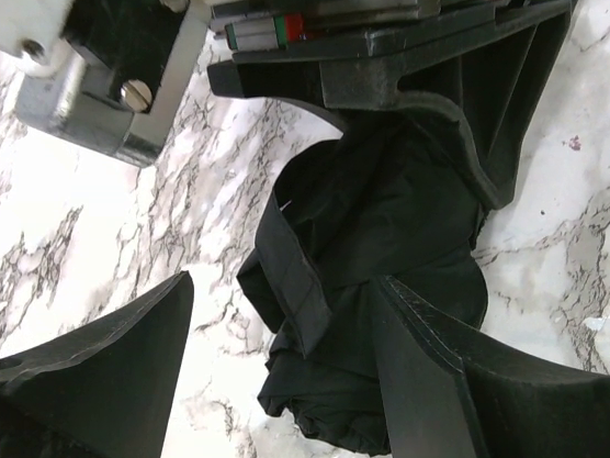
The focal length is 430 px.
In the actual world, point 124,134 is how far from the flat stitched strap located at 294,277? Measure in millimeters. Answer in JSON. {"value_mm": 75}
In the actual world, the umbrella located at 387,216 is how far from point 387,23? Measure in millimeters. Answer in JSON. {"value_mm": 78}
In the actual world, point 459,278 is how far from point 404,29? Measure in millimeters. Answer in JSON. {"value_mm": 102}
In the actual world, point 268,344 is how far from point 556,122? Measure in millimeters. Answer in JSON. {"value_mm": 182}
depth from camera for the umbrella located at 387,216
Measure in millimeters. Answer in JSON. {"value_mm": 160}
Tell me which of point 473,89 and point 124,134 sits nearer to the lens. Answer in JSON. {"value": "point 124,134"}
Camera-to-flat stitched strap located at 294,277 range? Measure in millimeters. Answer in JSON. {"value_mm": 147}
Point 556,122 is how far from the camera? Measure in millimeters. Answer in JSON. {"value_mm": 208}
